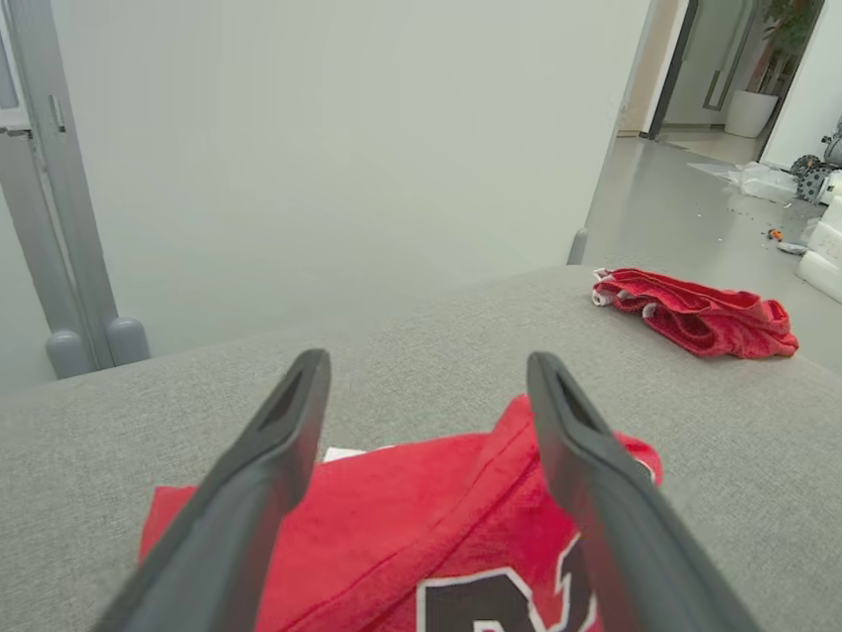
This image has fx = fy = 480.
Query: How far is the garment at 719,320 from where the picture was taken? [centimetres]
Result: 41.7
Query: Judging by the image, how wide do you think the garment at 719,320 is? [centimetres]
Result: 6.0
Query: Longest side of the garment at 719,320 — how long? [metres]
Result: 0.203
